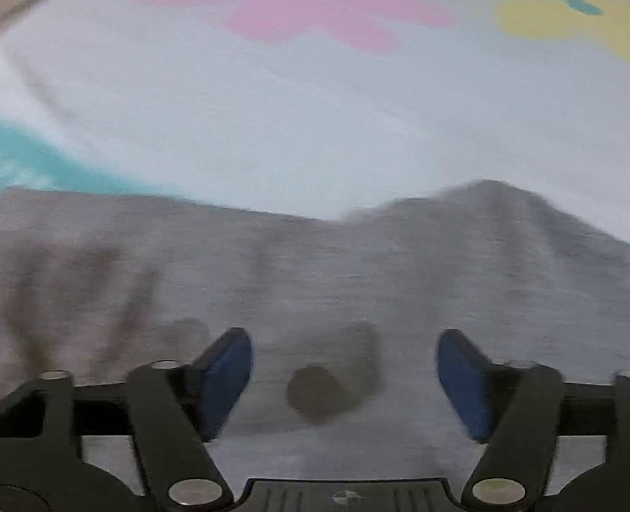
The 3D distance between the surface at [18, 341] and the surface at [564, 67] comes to 476 millimeters.
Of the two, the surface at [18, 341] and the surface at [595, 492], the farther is the surface at [18, 341].
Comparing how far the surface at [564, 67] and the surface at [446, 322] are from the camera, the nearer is the surface at [446, 322].
